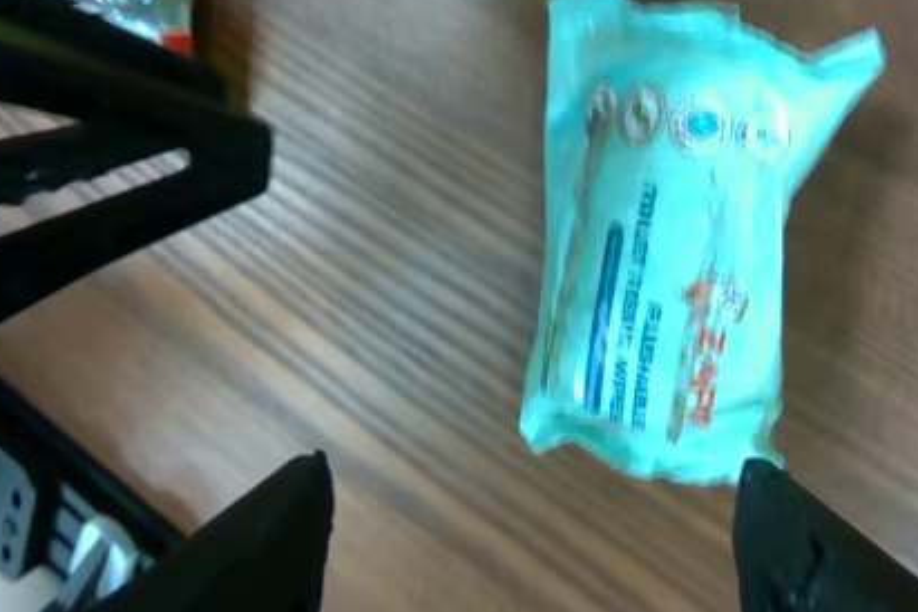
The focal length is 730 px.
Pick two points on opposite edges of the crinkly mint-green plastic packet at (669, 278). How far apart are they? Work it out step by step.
Real span ≈ 12.0 cm
Endpoints: (633, 475), (721, 5)
Apparent span = √((721 - 633)² + (475 - 5)²) = 478 px
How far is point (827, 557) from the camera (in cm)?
6.7
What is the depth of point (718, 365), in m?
0.170
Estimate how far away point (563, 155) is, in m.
0.194
